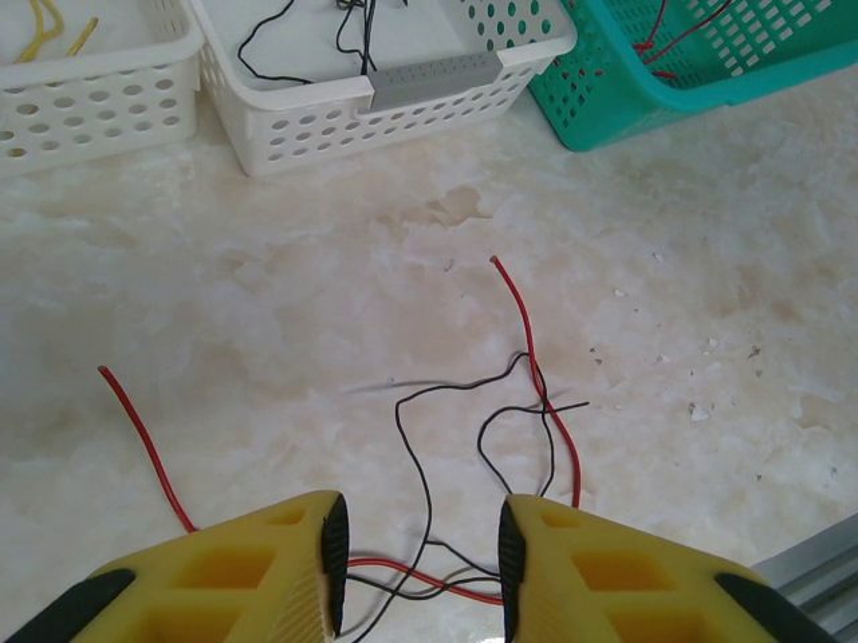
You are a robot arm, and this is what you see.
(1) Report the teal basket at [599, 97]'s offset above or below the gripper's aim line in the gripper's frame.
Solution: I'd say 5.7 centimetres up.
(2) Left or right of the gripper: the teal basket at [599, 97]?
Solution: That's right.
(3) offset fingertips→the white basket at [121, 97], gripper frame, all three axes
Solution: 14.4 centimetres left, 6.1 centimetres up and 20.0 centimetres forward to reach the white basket at [121, 97].
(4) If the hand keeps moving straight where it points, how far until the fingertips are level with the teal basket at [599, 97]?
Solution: Around 29.1 centimetres forward.
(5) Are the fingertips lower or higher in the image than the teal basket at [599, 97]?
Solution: The fingertips are lower in the image.
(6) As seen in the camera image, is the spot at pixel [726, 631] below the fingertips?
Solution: Yes.
